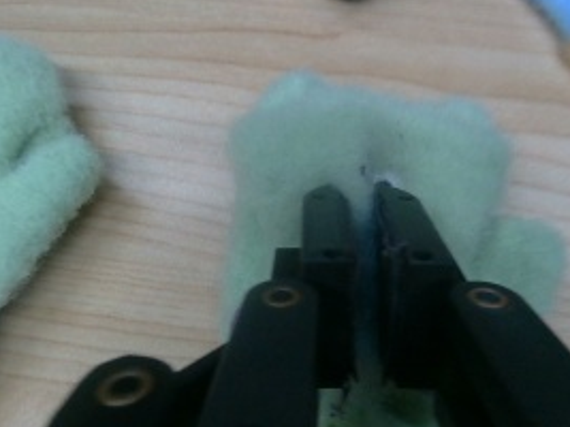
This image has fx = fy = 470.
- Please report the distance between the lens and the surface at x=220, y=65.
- About 15.3 cm.
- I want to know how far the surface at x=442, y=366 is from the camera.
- About 7.0 cm.
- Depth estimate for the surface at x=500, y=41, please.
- About 14.7 cm.
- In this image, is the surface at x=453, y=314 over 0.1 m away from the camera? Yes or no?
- No.
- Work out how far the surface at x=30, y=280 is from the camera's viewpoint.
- About 12.9 cm.
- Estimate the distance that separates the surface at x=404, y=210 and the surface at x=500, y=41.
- About 10.0 cm.
